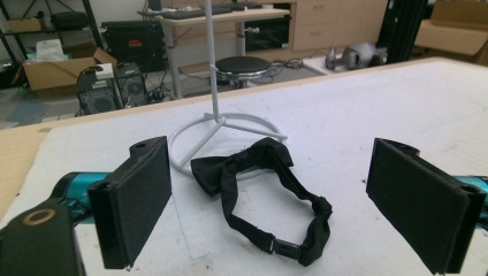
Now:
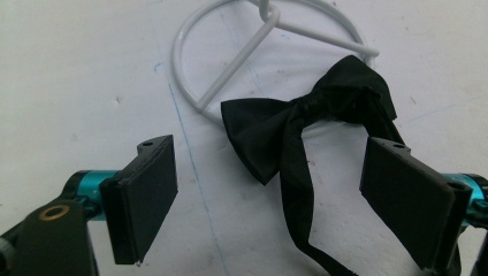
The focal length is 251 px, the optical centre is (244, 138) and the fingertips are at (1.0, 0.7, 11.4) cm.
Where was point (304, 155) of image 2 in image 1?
[234, 180]
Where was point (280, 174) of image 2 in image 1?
[220, 188]
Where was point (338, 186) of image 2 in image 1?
[261, 202]
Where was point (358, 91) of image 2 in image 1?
[264, 147]
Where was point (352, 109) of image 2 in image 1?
[265, 160]
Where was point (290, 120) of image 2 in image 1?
[226, 163]
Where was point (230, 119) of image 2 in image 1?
[195, 166]
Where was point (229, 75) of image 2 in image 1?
[197, 149]
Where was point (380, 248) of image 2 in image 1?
[283, 229]
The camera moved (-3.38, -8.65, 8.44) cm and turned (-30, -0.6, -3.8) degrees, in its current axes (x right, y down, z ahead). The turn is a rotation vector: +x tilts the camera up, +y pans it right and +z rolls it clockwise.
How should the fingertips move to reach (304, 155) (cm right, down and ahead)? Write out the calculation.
In image 1: (234, 180)
Lens distortion: small
Without the rotation = (234, 180) rotated by (30, 0.6, 3.8) degrees = (238, 44)
Disparity in y = 44 - 155 = -111 px
Pixels from centre = 44 - 138 = -94 px
Depth = (focal length · move down - pixels from centre · move ahead) / disparity = (251 · (-8.65) - (-94) · 8.44) / (-111) = (-2171.15 - (-793.36)) / (-111) = -1377.79 / (-111) = 12.4 cm
Right of the camera = (x - centre x) · depth / focal length = (304 - 244) · 12.4 / 251 = 3.0 cm
Down from the camera = (y - centre y) · depth / focal length = (155 - 138) · 12.4 / 251 = 0.8 cm
From the fingertips = (right, down, depth) - fingertips = (3.0, 0.8, 12.4) - (1.0, 0.7, 11.4) = (2.0, 0.1, 1.0) cm
Between the fingers? maybe
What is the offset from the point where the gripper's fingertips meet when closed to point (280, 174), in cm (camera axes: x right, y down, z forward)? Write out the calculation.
In image 1: (220, 188)
Lens distortion: small
Without the rotation = (220, 188) rotated by (30, 0.6, 3.8) degrees = (223, 51)
Disparity in y = 51 - 174 = -123 px
Pixels from centre = 51 - 138 = -87 px
Depth = (focal length · move down - pixels from centre · move ahead) / disparity = (251 · (-8.65) - (-87) · 8.44) / (-123) = (-2171.15 - (-734.28)) / (-123) = -1436.87 / (-123) = 11.7 cm
Right of the camera = (x - centre x) · depth / focal length = (280 - 244) · 11.7 / 251 = 1.7 cm
Down from the camera = (y - centre y) · depth / focal length = (174 - 138) · 11.7 / 251 = 1.7 cm
From the fingertips = (right, down, depth) - fingertips = (1.7, 1.7, 11.7) - (1.0, 0.7, 11.4) = (0.7, 1.0, 0.3) cm
Between the fingers? maybe
